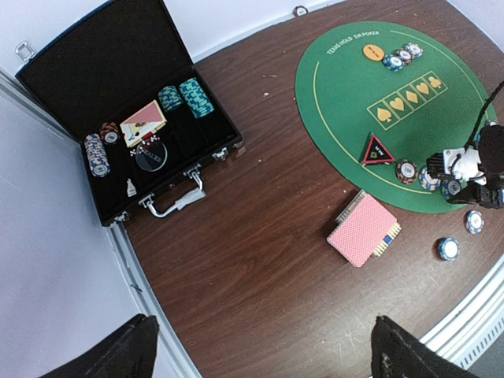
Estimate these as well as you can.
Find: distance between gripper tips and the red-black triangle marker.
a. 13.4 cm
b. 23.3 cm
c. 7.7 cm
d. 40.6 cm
d
